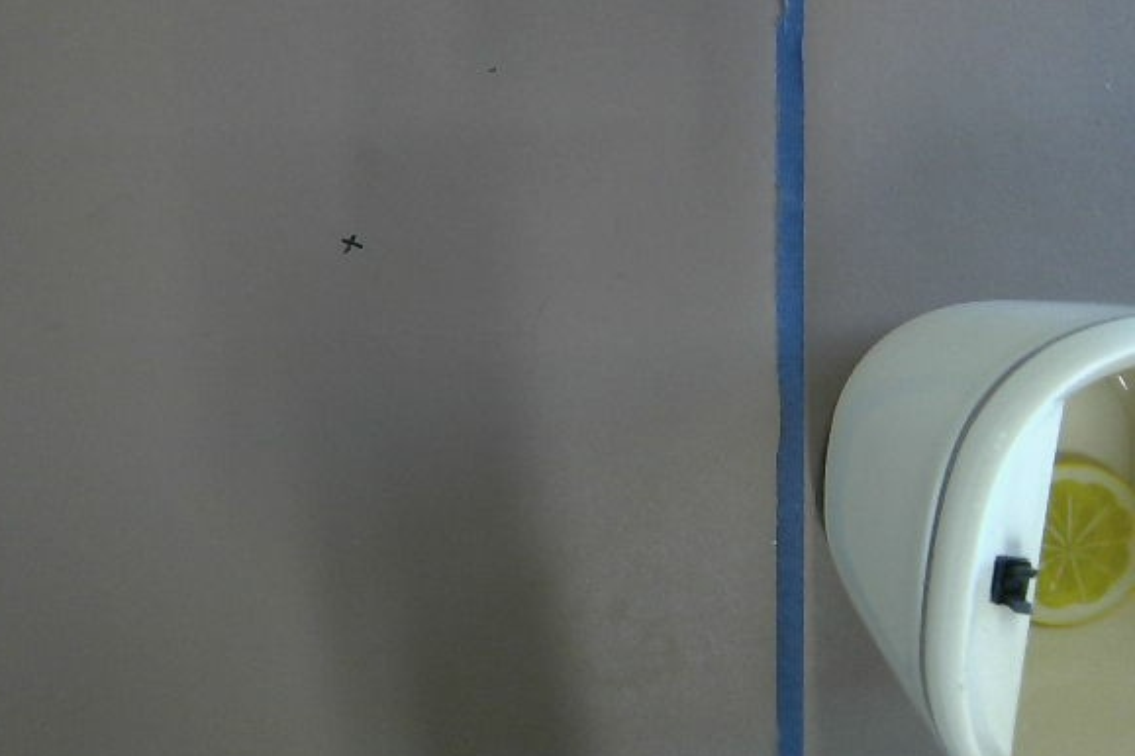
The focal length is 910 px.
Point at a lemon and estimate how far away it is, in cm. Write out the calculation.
Location: (1088, 531)
Opposite edges: (1079, 624), (1103, 467)
Size in the image = √((1103 - 1079)² + (624 - 467)²) = 159 px
Real size ≈ 5.8 cm
Distance = focal length · real size / size in the image = 910 · 5.8 / 159 = 33.2 cm
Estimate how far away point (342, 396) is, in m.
0.356
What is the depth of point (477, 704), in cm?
36.0
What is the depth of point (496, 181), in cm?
34.5
